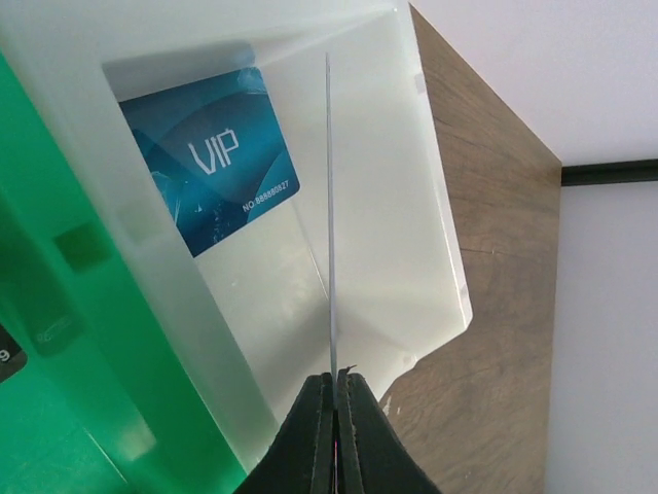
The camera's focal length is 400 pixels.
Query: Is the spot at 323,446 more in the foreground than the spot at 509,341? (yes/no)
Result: yes
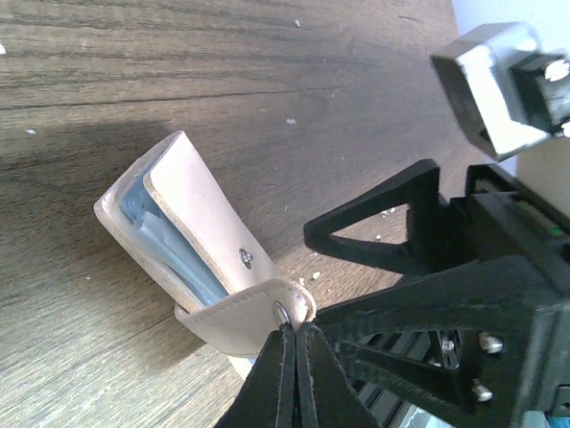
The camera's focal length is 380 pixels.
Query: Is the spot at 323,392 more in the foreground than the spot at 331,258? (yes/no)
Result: yes
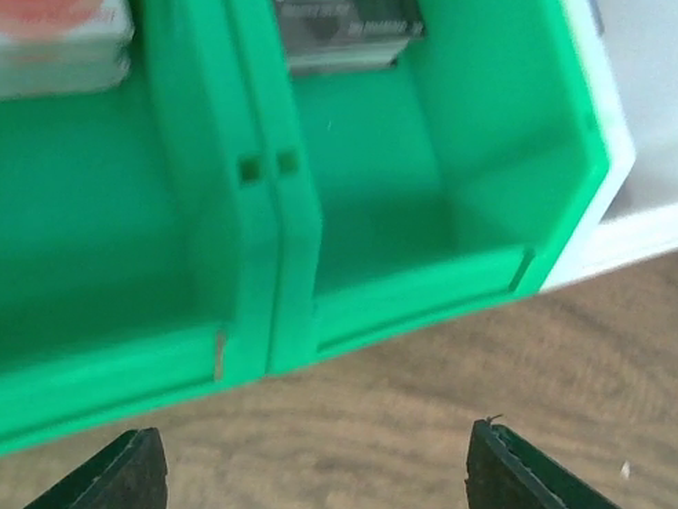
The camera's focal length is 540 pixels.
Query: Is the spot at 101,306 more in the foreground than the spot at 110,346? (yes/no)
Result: no
